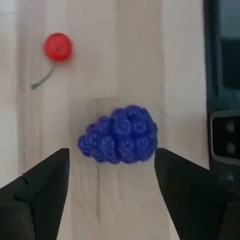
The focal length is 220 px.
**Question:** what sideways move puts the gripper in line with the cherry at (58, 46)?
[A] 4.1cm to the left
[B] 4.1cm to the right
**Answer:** [A] 4.1cm to the left

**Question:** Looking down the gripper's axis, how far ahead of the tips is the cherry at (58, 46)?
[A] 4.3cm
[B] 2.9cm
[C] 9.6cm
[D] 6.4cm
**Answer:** [C] 9.6cm

